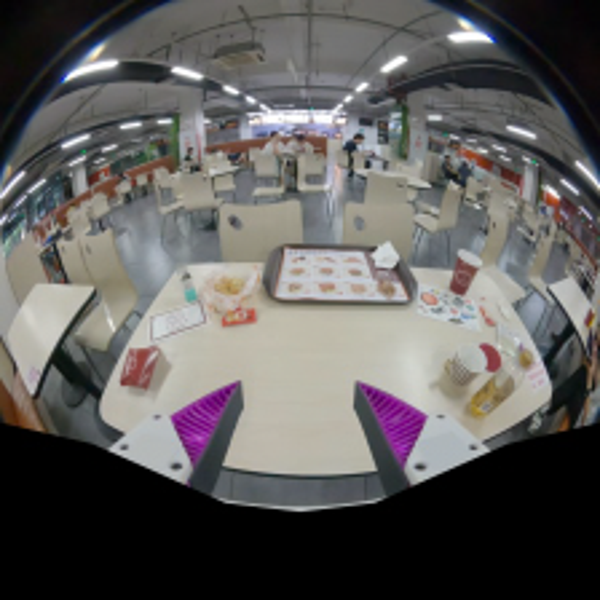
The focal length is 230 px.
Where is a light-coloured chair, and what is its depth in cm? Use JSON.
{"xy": [111, 279], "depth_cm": 67.9}
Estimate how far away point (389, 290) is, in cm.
62.1
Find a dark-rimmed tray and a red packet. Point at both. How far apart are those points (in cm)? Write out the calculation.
Dark-rimmed tray: pixel (338, 274), depth ≈ 67.7 cm
Red packet: pixel (140, 368), depth ≈ 37.8 cm
Gap in the image plane ≈ 48.7 cm
Depth gap = 67.7 − 37.8 = 29.9 cm
Straight-line distance = √(gap in the image plane² + depth gap²) = √(48.7² + 29.9²) = 57.1 cm
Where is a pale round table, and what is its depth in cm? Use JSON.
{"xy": [301, 354], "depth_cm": 47.0}
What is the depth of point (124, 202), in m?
4.756
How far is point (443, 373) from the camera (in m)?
0.415
